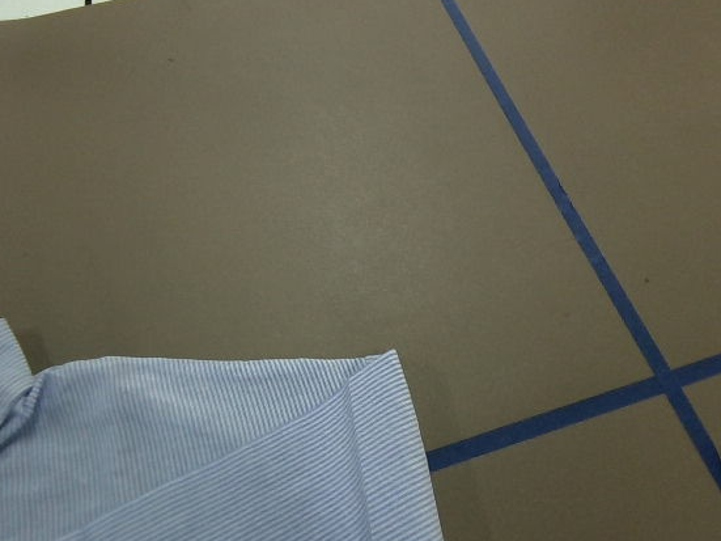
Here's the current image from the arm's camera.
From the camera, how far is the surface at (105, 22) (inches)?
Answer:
17.8in.
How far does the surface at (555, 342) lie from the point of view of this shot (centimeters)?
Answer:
33.5cm.
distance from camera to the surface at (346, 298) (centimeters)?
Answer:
34.4cm.
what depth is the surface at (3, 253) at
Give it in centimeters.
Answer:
35.5cm.
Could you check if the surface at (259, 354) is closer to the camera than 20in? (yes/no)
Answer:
Yes.
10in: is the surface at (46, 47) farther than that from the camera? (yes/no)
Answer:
Yes.
